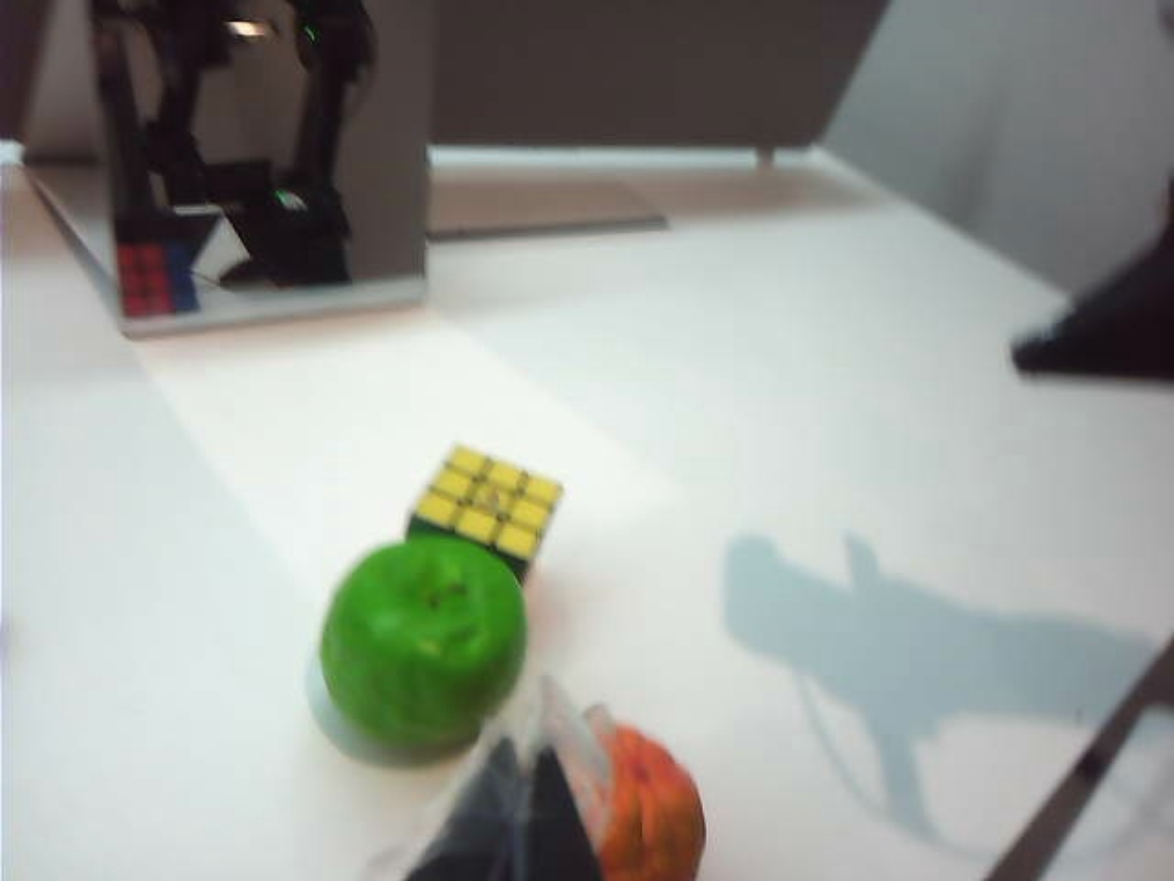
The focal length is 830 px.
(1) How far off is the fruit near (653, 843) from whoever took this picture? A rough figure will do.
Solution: 26 centimeters
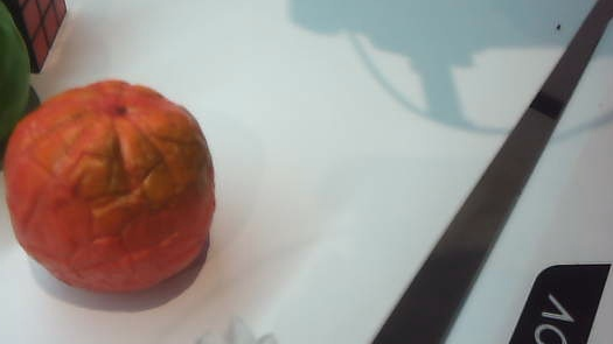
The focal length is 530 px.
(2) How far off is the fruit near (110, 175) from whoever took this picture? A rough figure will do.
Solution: 16 centimeters
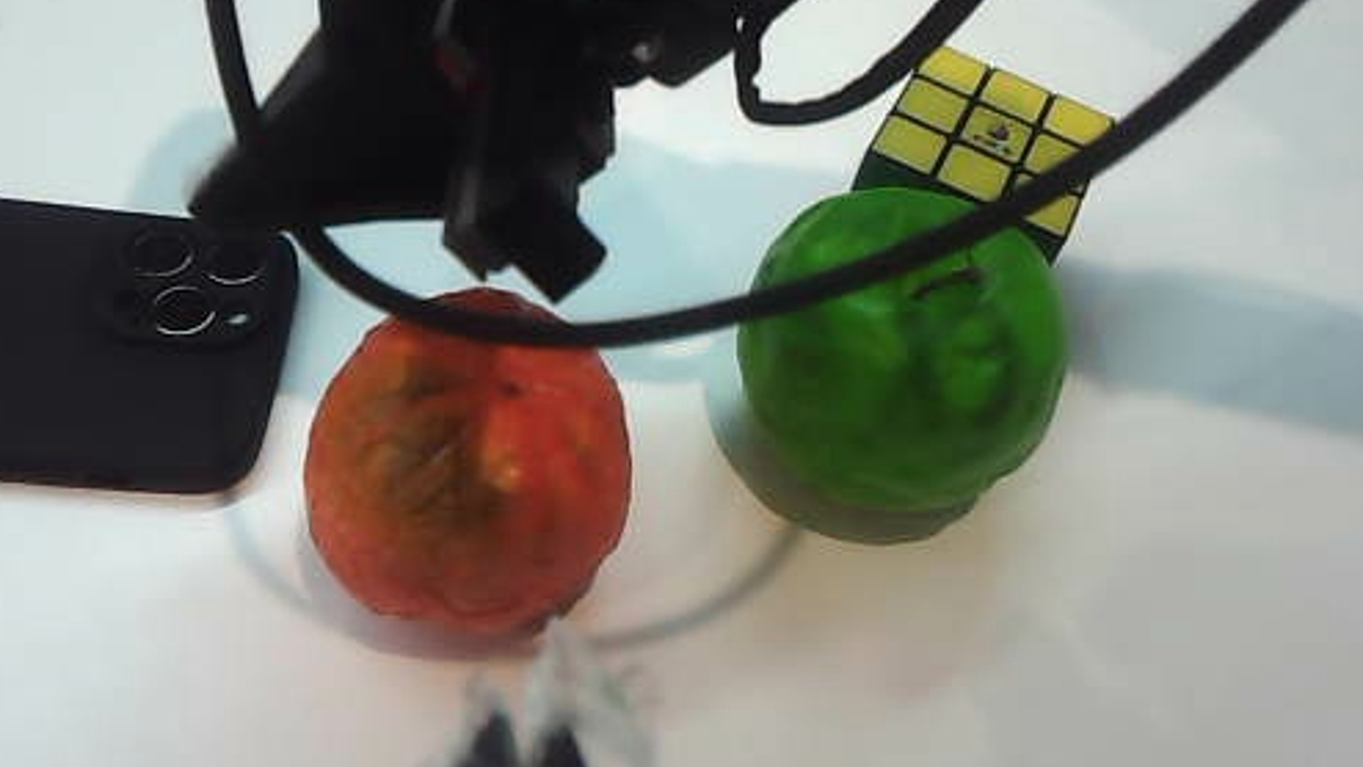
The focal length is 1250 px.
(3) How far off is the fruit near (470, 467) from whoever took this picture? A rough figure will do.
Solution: 25 centimeters
